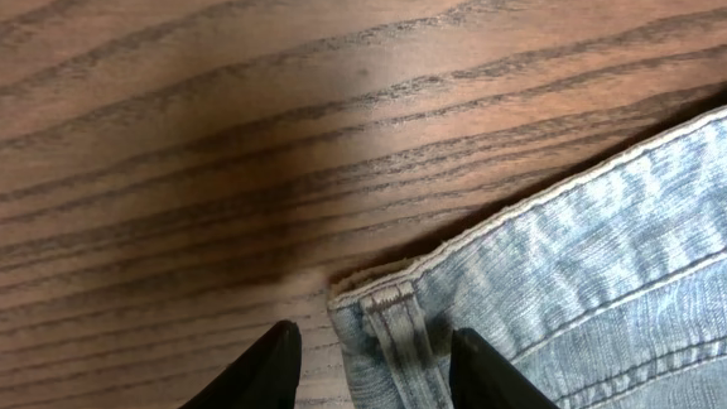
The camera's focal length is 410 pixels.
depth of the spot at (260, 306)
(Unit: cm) 11.5 cm.
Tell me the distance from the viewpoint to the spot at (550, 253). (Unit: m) 0.120 m.
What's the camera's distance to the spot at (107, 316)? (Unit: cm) 11.1 cm.
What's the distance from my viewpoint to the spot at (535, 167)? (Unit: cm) 11.6 cm.
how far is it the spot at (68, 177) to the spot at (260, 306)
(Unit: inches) 2.3 in.
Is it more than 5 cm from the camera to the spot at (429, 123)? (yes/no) Yes.
